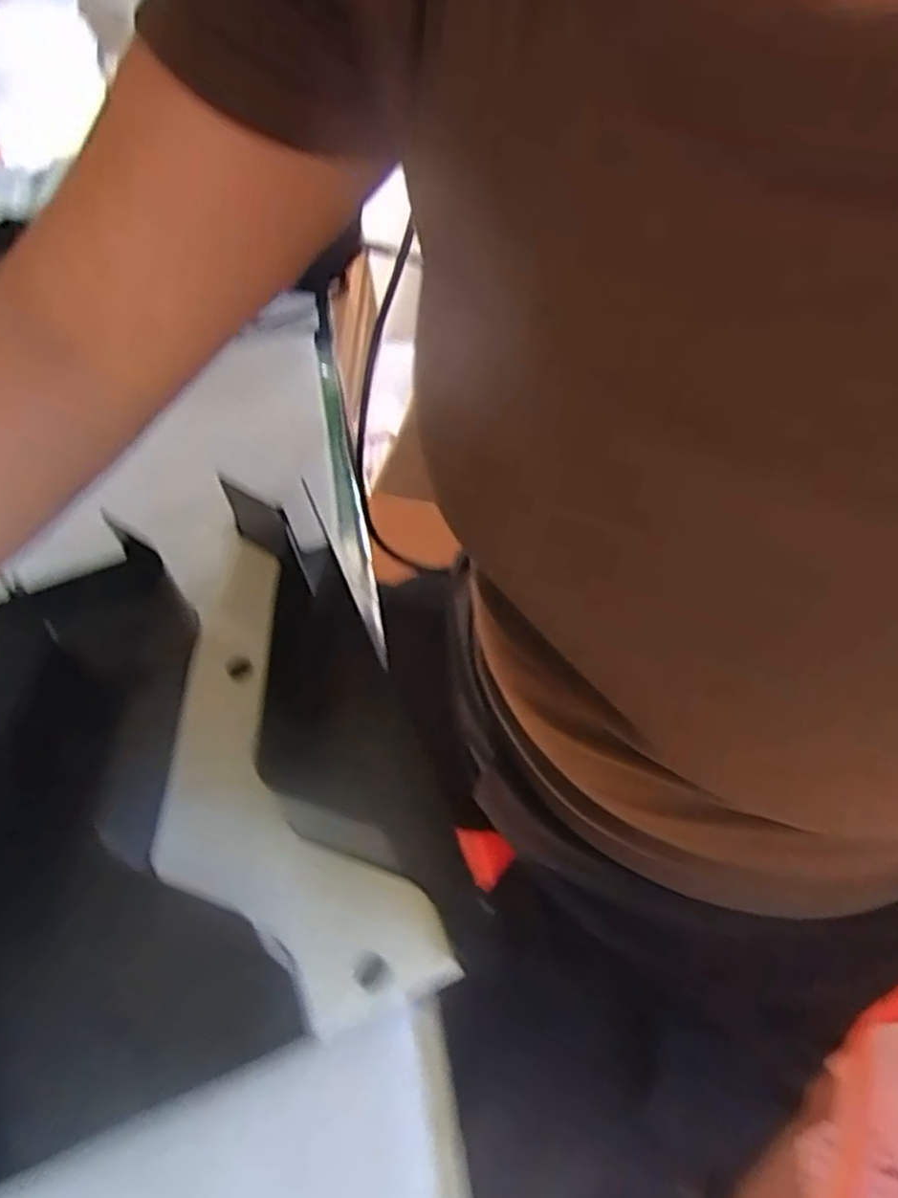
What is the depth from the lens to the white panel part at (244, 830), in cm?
31.0
